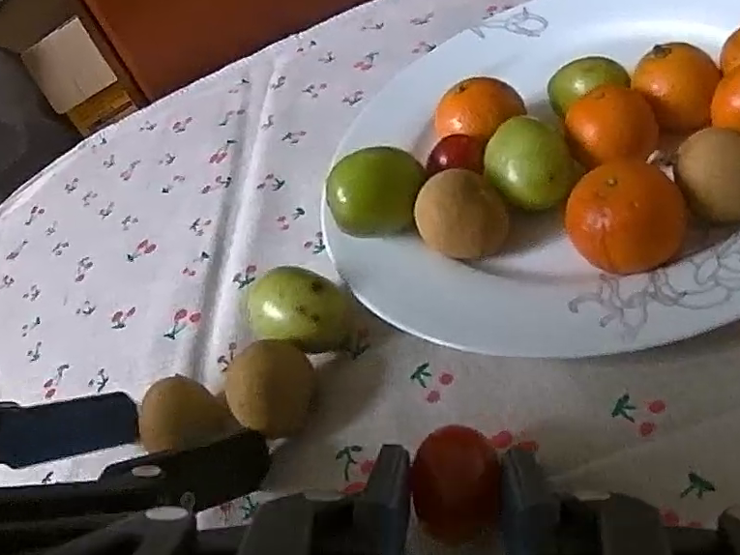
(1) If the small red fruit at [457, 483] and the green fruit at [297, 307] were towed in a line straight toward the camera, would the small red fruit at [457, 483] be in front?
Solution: Yes.
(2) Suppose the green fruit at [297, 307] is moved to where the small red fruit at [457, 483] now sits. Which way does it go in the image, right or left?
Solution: Right.
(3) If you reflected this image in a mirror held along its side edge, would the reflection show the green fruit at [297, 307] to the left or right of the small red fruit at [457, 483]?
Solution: Right.
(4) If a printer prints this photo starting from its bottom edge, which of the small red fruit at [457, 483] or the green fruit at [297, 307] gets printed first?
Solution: The small red fruit.
